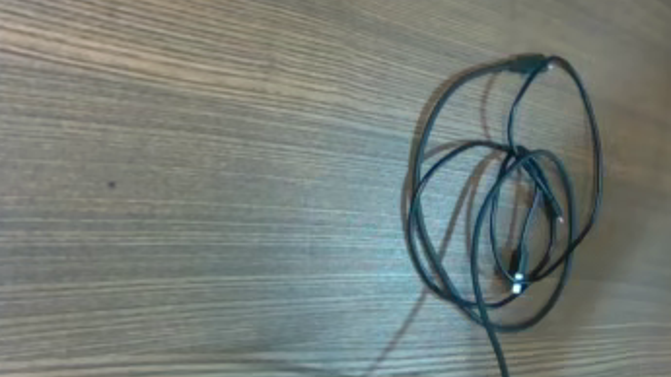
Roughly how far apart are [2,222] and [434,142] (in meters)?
0.227

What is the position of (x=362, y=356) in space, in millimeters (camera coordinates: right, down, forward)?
(16, 94, 349)

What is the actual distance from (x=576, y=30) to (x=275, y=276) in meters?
0.286

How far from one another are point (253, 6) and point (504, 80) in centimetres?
17.8

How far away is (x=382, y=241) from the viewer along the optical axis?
0.354 meters

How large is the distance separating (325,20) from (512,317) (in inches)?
9.17

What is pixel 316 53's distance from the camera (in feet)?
1.070

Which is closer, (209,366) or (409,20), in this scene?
(209,366)

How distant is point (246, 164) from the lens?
0.307 metres

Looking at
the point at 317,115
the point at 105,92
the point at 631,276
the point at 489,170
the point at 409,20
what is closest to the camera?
the point at 105,92

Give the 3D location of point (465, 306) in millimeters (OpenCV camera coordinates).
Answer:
(83, 74, 391)

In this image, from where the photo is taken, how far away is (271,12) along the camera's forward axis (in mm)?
311

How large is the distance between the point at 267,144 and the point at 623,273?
0.333 m

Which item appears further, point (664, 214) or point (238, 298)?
point (664, 214)

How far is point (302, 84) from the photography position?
1.055 feet

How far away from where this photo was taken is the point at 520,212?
41.8cm

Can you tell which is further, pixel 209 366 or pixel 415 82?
pixel 415 82

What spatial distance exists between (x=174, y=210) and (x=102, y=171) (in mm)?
35

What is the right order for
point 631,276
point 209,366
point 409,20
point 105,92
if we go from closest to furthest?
point 105,92 → point 209,366 → point 409,20 → point 631,276

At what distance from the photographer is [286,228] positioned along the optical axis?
320 mm

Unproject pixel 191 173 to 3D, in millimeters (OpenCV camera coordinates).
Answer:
(-64, -6, 291)

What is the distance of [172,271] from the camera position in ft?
0.945

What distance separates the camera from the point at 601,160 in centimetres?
46.9
